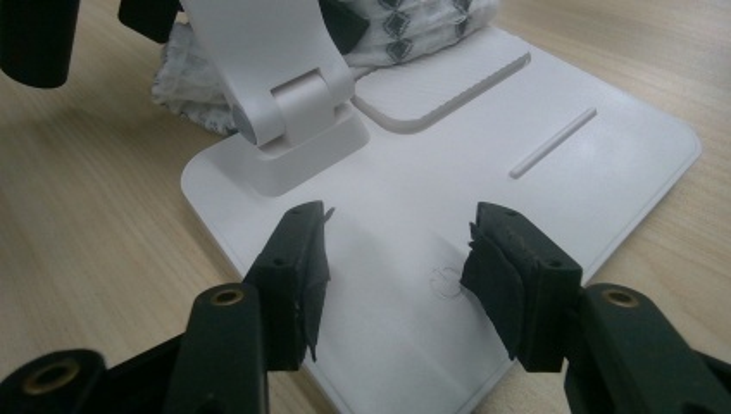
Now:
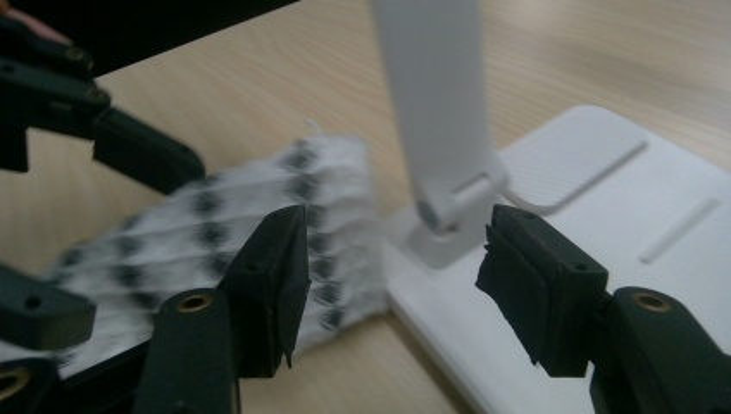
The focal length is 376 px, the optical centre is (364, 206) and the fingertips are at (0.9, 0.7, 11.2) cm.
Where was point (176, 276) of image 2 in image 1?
out of view
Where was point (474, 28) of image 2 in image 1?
out of view
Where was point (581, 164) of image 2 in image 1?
[457, 77]
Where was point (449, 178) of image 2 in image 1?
[268, 76]
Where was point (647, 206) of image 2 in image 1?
[524, 119]
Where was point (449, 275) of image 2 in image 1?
[283, 202]
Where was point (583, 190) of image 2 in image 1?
[456, 104]
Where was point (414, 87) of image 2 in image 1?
out of view
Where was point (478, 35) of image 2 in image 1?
out of view
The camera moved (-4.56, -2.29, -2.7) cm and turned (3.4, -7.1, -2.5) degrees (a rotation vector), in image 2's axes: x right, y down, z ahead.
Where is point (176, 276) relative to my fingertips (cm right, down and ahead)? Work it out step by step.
Same point in image 1: out of view, so can't triangulate
Depth ≈ 13.0 cm
Right of the camera = (x − centre x) × depth ÷ focal length = (176 − 364) × 13.0 ÷ 376 = -6.5 cm
Down from the camera = (y − centre y) × depth ÷ focal length = (276 − 206) × 13.0 ÷ 376 = 2.4 cm
From the fingertips = (right, down, depth) − fingertips = (-6.5, 2.4, 13.0) − (0.9, 0.7, 11.2) = (-7.4, 1.7, 1.8) cm
Is that point where the fingertips would close? no
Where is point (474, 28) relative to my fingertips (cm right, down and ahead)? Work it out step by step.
Same point in image 1: out of view, so can't triangulate
Depth ≈ 12.2 cm
Right of the camera = (x − centre x) × depth ÷ focal length = (474 − 364) × 12.2 ÷ 376 = 3.6 cm
Down from the camera = (y − centre y) × depth ÷ focal length = (28 − 206) × 12.2 ÷ 376 = -5.8 cm
From the fingertips = (right, down, depth) − fingertips = (3.6, -5.8, 12.2) − (0.9, 0.7, 11.2) = (2.7, -6.5, 1.0) cm
Is that point where the fingertips would close? no
